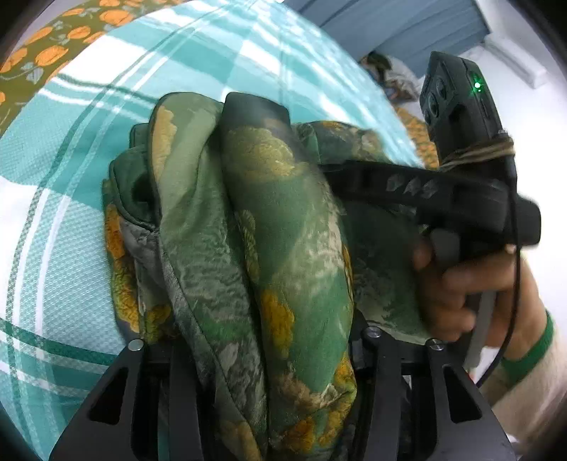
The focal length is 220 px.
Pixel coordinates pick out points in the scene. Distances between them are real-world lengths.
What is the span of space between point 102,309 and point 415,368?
135 millimetres

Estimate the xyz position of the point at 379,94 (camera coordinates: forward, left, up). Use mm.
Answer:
(1189, -681, 981)

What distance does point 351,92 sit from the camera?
0.518 m

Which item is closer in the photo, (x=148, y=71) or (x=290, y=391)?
(x=290, y=391)

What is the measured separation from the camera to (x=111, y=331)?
70mm

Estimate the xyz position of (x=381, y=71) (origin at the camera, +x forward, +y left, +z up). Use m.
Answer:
(1.741, -1.108, 1.817)

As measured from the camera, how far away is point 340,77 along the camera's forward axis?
1.735 feet

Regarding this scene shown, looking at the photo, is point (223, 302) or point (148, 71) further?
point (148, 71)

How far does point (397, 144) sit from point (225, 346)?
0.855m

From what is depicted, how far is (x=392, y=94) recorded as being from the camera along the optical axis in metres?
1.920

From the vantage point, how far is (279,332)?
0.061 meters

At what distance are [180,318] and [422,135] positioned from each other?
1.815 meters

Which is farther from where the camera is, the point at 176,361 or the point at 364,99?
the point at 364,99

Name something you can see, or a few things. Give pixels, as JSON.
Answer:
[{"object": "teal checked sheet", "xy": [71, 213]}, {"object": "green floral garment", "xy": [284, 248]}]

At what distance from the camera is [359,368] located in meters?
0.065

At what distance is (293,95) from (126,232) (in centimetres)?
26.9

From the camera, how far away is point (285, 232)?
66 millimetres

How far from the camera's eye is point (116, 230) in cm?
8.3
